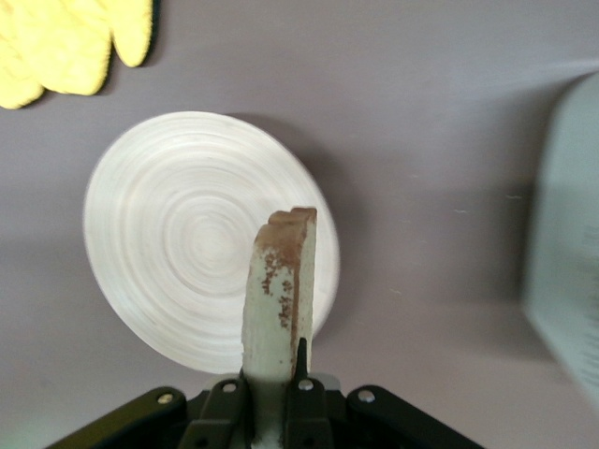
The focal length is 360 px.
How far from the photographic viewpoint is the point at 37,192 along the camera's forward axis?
0.481 m

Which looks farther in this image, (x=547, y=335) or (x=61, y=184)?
(x=61, y=184)

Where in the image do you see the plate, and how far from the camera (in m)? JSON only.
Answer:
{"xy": [187, 235], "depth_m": 0.429}

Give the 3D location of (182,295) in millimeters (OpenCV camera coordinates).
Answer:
(-147, 86, 447)

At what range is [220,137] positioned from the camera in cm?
36.3

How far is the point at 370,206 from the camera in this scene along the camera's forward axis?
38.1 cm

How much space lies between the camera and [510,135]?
13.12 inches

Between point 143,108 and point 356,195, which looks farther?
point 143,108

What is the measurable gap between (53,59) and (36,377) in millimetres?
481

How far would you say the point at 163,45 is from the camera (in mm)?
392

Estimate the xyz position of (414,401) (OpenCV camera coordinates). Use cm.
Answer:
(13.3, 20.8, 42.5)

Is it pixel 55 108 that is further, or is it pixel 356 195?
pixel 55 108

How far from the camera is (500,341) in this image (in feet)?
1.257

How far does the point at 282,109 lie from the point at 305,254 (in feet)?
0.909

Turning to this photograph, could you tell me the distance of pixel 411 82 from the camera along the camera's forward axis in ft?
1.125

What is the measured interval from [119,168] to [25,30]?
182 mm

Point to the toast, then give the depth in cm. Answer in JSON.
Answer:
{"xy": [282, 299], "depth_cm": 11.7}

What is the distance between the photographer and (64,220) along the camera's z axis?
48.2 cm

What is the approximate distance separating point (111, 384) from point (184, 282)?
0.775ft
